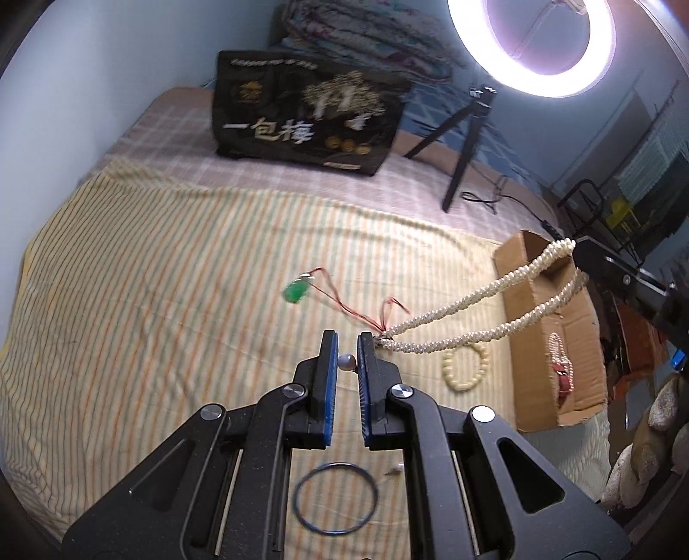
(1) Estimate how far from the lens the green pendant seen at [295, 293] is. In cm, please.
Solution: 23.8 centimeters or so.
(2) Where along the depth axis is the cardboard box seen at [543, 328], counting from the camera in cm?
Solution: Estimated at 22.0 centimeters.
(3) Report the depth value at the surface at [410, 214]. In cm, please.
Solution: Somewhere near 34.0 centimeters.
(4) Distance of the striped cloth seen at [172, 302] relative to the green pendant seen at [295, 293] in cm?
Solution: Around 11.3 centimeters.
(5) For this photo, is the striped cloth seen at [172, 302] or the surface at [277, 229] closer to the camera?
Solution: The striped cloth seen at [172, 302], by the look of it.
